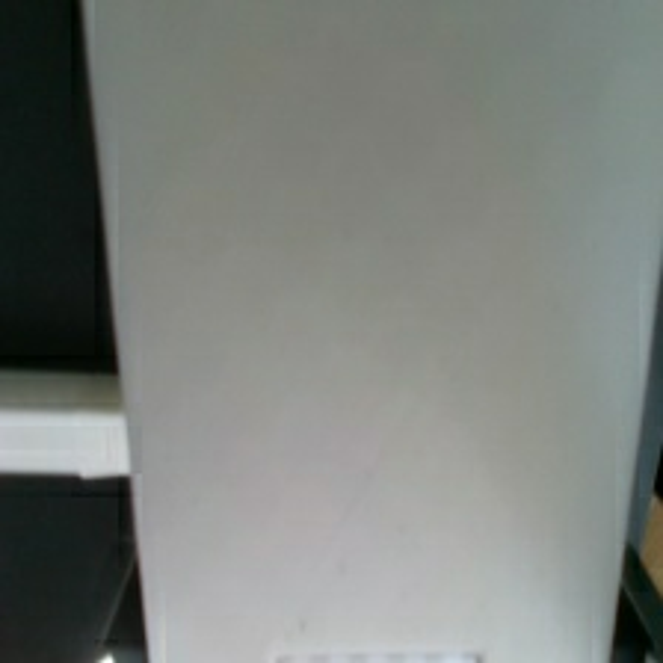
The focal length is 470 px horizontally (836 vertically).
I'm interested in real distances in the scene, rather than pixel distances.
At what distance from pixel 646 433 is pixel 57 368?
37.7cm

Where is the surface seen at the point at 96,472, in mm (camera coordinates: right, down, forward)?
(-139, 48, 272)

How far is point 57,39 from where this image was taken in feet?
0.76

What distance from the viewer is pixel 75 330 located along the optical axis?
0.26 metres

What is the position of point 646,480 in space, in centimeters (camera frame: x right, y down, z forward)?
(22.0, 6.2, 33.1)

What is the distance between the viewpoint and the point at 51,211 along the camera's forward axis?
248 millimetres

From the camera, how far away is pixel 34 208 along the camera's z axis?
0.808 ft

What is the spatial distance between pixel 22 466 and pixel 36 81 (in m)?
0.12

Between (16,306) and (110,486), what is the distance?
7.7 centimetres

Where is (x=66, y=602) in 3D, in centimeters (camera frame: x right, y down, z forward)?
(-16.9, 9.8, 29.5)

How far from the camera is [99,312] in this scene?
263 millimetres

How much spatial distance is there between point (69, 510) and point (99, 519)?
0.055ft

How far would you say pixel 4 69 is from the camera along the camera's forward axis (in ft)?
0.76

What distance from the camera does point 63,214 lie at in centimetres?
24.9

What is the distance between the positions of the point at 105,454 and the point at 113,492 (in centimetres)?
2.2

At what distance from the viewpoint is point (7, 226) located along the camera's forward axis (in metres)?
0.25

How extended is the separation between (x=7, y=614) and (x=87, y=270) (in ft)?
0.47

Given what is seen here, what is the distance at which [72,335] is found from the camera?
262mm
